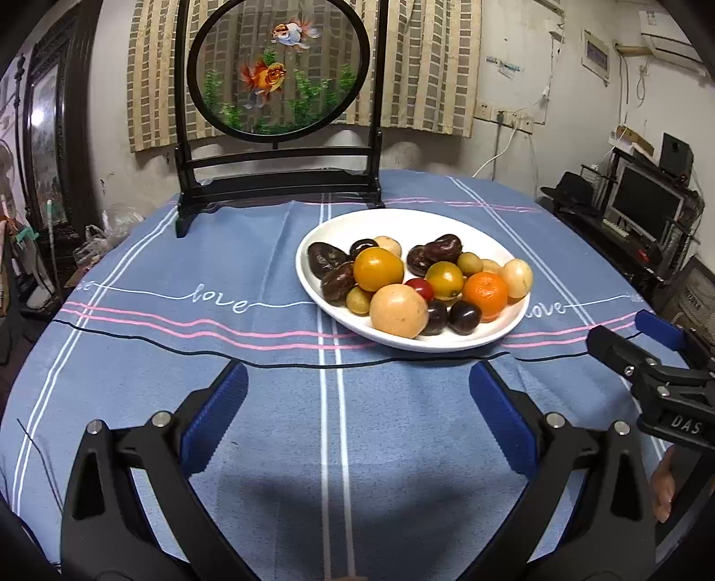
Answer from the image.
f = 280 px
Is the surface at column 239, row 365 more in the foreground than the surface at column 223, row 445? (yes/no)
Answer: Yes.
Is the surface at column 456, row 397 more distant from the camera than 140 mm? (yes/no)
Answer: Yes.
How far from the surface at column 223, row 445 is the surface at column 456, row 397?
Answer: 175 mm.
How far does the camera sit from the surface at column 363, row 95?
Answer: 833 mm.
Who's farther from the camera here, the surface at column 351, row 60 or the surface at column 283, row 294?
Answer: The surface at column 351, row 60.
